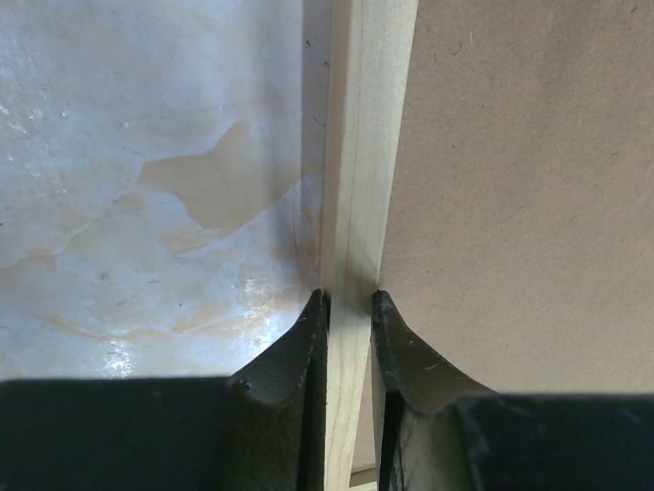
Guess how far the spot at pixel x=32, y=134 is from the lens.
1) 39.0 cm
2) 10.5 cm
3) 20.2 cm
2)
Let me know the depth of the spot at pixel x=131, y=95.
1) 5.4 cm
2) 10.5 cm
2)
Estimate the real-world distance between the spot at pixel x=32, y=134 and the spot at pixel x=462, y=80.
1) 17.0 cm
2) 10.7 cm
2)
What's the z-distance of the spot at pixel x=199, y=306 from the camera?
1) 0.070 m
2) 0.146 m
2)
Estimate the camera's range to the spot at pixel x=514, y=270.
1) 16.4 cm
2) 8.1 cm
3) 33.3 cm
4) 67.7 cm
1)
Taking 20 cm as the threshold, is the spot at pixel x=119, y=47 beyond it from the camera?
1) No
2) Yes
1)
